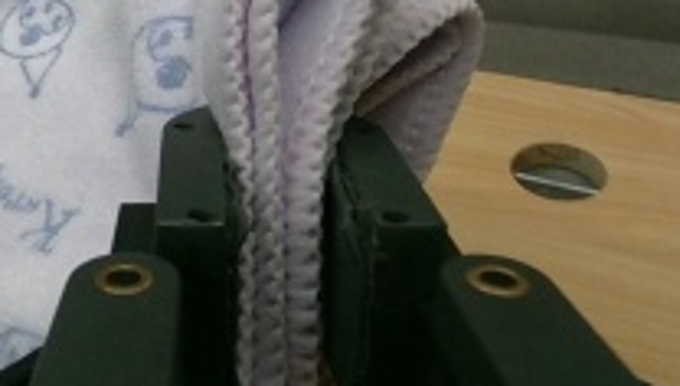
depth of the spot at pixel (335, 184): It's roughly 8.9 cm from the lens.
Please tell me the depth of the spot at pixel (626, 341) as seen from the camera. That's 34.7 cm.
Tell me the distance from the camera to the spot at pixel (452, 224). 40.0 cm.
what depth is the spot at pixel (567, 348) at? Around 6.8 cm.
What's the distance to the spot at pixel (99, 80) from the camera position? I'd say 11.9 cm.
